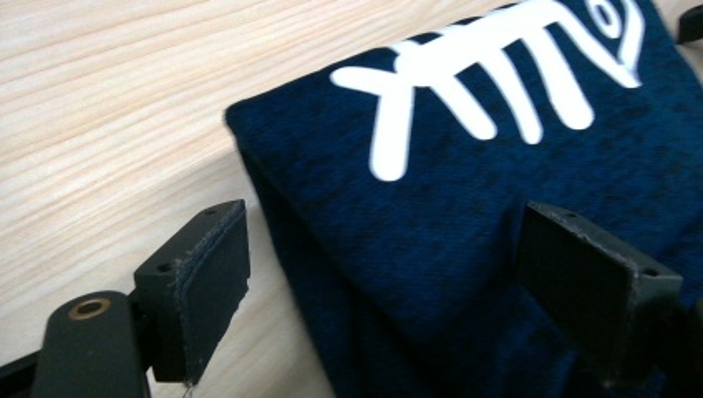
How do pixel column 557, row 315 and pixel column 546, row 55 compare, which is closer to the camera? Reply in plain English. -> The nearer one is pixel column 557, row 315.
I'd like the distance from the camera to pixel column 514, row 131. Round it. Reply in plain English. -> Roughly 5 in from the viewpoint.
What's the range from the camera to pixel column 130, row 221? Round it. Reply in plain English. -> Estimated at 5 in.
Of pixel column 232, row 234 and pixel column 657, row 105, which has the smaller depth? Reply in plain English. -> Pixel column 232, row 234, I think.
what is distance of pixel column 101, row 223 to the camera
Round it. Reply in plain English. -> Looks like 5 in.
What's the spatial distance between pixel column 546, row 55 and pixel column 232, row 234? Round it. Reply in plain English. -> I'd say 5 in.
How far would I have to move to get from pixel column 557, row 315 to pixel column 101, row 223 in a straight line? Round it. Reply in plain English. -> Around 6 in.
